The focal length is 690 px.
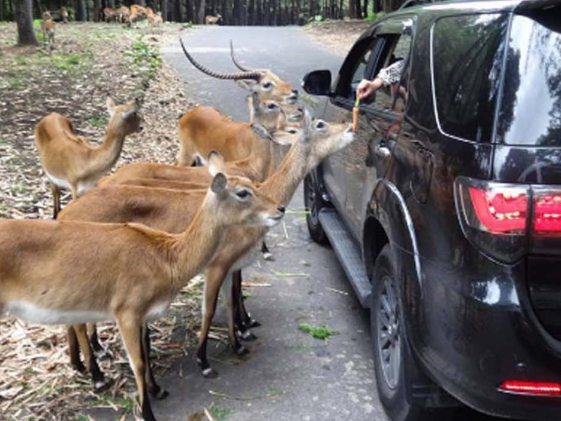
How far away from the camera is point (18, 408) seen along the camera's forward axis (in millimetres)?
4136

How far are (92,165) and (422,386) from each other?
4639 mm

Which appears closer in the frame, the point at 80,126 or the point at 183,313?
the point at 183,313

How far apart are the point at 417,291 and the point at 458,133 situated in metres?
0.73

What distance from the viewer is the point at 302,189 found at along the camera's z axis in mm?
9284

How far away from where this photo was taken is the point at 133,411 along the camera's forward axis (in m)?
4.11

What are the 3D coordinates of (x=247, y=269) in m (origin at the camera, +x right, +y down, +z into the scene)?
(-0.30, 0.55, 6.41)

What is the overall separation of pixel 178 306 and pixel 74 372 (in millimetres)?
1241

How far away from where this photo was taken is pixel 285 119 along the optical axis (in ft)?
24.2

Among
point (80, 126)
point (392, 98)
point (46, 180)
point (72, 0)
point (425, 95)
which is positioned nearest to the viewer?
point (425, 95)

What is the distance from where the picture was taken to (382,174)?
160 inches

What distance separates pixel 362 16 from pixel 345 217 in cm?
3159

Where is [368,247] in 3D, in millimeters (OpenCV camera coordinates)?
(560, 234, 4451)

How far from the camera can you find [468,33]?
331 cm

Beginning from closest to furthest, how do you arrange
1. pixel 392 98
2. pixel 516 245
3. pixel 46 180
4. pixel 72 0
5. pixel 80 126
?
pixel 516 245, pixel 392 98, pixel 46 180, pixel 80 126, pixel 72 0

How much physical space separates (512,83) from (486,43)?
0.29 metres

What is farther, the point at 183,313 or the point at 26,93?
the point at 26,93

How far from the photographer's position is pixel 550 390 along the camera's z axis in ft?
9.08

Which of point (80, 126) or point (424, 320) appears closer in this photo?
point (424, 320)

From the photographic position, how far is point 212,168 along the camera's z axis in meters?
4.99

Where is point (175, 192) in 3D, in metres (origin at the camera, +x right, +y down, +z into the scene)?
(-0.76, -0.13, 4.98)

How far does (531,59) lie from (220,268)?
2442 mm

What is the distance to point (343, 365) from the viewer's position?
15.1 feet
